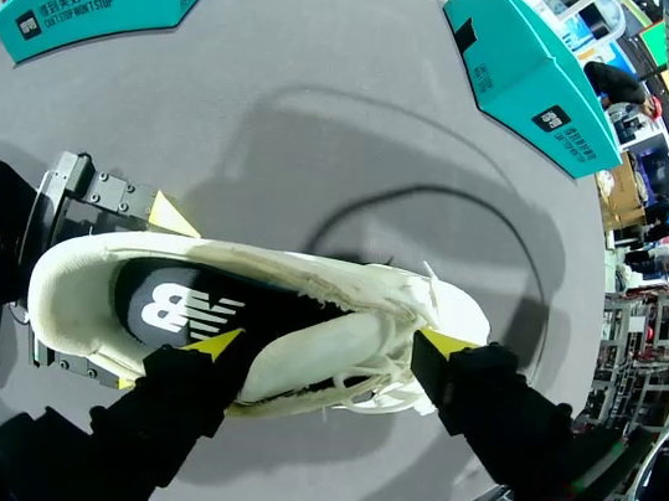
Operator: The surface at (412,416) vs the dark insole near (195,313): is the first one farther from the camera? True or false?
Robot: true
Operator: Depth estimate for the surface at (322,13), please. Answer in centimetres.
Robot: 23.0 centimetres
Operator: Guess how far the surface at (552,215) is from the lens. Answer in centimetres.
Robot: 32.5 centimetres
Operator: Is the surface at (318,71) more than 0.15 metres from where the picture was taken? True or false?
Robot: true
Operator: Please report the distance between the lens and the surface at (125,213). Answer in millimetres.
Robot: 117 millimetres
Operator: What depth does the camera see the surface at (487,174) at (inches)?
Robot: 10.8 inches
